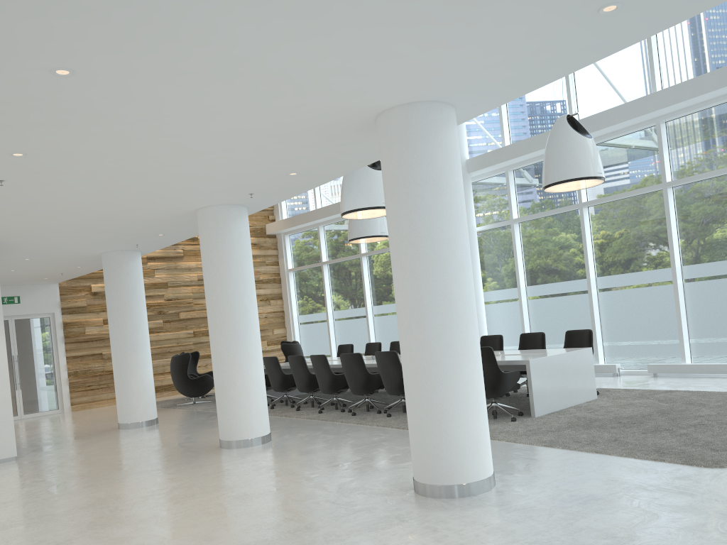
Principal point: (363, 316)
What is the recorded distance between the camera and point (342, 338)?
17463mm

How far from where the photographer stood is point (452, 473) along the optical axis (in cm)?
489

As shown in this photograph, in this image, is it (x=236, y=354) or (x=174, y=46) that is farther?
(x=236, y=354)

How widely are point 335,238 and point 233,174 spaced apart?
1087cm

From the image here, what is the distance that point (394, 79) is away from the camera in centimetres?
441

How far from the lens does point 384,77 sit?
4.35m

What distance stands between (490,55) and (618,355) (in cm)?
860

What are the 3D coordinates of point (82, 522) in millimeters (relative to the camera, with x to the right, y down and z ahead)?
(-2366, 1737, 5292)

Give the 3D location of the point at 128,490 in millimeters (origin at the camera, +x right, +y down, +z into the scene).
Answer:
(-2340, 1742, 6277)

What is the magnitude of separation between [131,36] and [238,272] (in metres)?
4.75

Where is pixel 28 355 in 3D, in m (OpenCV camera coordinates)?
(-7.81, 0.93, 14.68)

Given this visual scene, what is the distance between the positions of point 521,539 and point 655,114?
28.7 feet

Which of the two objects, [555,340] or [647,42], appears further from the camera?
[555,340]

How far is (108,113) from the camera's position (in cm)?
449

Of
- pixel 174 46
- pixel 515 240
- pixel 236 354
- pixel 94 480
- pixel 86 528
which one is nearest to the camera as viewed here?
pixel 174 46

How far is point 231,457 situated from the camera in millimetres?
7441

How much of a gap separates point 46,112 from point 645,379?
373 inches

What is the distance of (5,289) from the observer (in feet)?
47.2

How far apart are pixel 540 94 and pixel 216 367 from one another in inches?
334

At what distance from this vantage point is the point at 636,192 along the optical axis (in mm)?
10786

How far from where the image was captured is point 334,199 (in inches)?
682

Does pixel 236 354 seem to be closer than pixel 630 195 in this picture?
Yes

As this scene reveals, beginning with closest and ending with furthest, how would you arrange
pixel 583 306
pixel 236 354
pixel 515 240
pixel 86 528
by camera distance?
1. pixel 86 528
2. pixel 236 354
3. pixel 583 306
4. pixel 515 240
